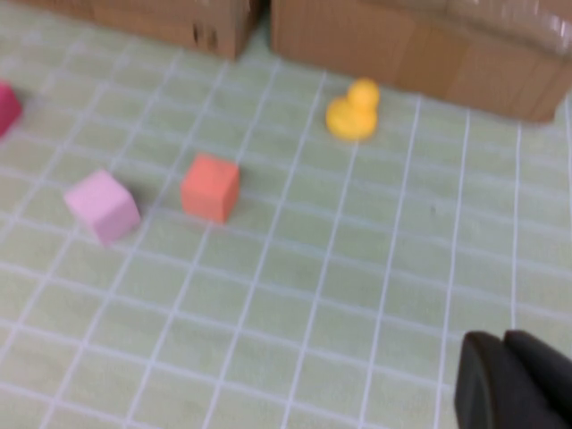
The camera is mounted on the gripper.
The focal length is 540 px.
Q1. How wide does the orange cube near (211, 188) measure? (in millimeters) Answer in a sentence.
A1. To fit around the orange cube near (211, 188), the fingers should spread 46 mm.

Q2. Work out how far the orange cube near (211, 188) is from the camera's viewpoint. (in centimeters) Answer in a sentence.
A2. Seen from the camera, the orange cube near (211, 188) lies at a depth of 40.7 cm.

